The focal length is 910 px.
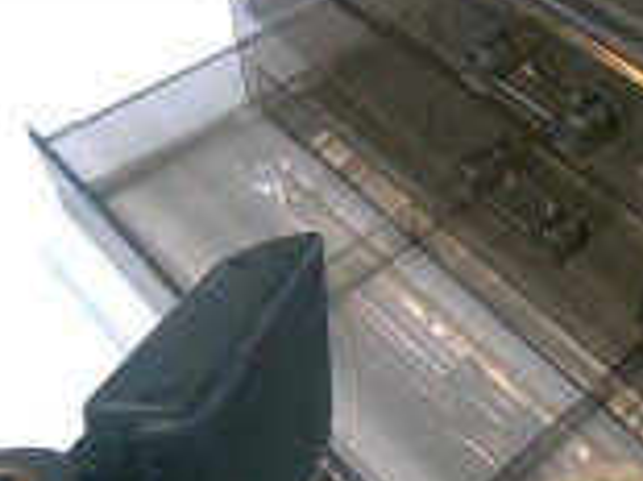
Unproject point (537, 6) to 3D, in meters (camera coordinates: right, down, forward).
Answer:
(0.042, -0.046, 0.173)

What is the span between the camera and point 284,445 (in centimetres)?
8.7

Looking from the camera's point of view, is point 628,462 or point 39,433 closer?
point 628,462

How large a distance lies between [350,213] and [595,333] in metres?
0.09

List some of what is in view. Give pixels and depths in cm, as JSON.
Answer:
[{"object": "bottom drawer", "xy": [462, 425], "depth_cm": 22.4}]

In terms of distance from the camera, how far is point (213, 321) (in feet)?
0.28

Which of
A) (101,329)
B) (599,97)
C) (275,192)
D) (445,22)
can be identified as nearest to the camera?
(599,97)

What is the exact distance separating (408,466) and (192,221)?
0.10m

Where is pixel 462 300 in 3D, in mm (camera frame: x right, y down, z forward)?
(39, 17, 247)

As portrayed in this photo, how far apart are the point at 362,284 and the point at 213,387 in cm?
17.9

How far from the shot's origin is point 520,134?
0.20 metres

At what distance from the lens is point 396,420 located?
226mm

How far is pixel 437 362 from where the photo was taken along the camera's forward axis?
23.6 cm

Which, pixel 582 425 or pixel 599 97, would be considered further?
pixel 582 425

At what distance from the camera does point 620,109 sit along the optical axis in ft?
0.55

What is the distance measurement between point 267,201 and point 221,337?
19.5cm

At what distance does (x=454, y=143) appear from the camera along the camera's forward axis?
220 millimetres

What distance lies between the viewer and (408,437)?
0.22 metres
